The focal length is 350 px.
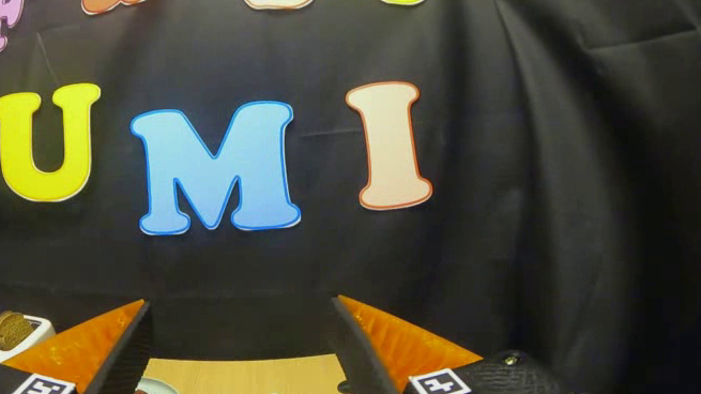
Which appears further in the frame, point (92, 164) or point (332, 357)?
point (332, 357)

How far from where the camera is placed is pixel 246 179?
688 millimetres

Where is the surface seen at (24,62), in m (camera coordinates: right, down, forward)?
(-0.746, -0.356, 0.472)

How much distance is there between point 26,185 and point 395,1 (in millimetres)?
1043

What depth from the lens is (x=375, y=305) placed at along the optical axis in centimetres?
79.0

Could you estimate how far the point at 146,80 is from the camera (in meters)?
0.604

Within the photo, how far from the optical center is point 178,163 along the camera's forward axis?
646mm

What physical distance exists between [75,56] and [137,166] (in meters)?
0.355

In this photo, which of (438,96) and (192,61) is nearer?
(192,61)

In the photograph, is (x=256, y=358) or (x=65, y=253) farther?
(x=256, y=358)

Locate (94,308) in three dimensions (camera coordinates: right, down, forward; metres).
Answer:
(-0.572, 0.334, 0.614)

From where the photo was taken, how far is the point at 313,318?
756 millimetres

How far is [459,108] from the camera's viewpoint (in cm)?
78.2

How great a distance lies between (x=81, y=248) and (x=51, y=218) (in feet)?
0.362

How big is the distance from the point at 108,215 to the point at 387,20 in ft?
2.744

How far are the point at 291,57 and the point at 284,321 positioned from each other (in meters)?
0.674

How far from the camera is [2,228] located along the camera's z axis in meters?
0.499

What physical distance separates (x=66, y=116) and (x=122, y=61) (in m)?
0.196

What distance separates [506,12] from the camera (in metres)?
0.733

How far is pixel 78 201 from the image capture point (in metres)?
0.583

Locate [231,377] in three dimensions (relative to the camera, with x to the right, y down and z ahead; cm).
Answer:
(-21.0, 44.5, 61.1)
